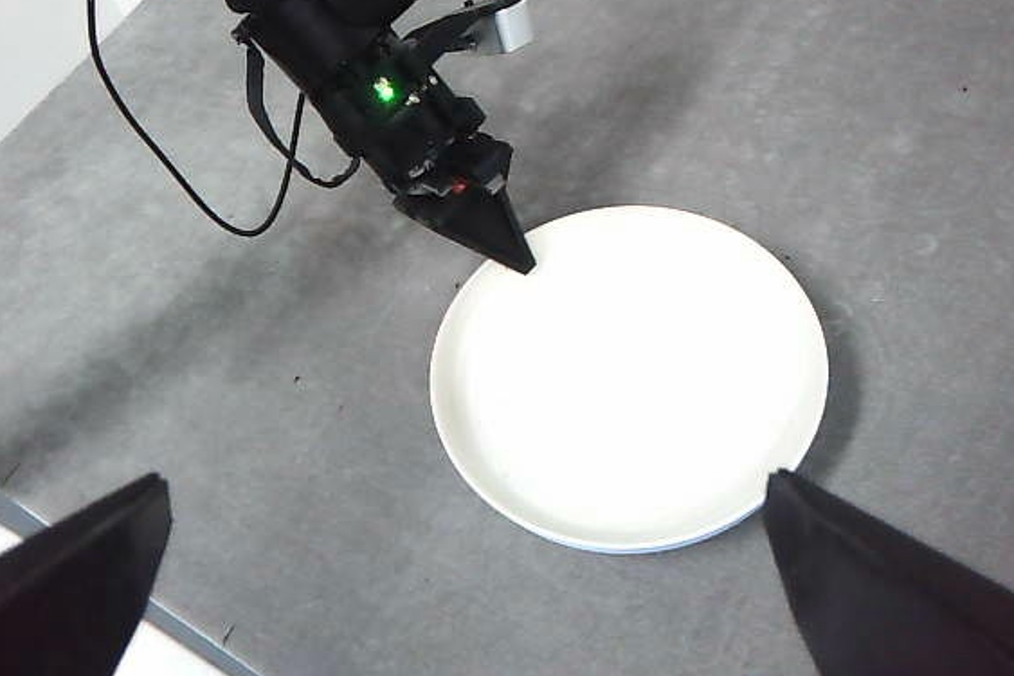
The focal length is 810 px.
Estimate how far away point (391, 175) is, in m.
0.436
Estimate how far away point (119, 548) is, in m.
0.106
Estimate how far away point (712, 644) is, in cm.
37.4
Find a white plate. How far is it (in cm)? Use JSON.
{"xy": [625, 390], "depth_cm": 45.3}
